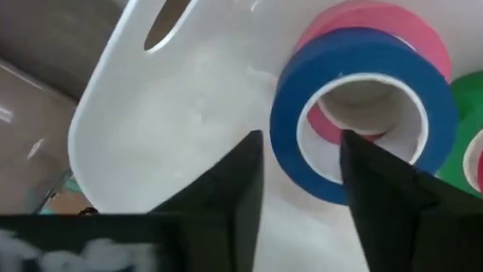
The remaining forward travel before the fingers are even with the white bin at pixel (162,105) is 47 millimetres.
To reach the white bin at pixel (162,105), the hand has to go left.
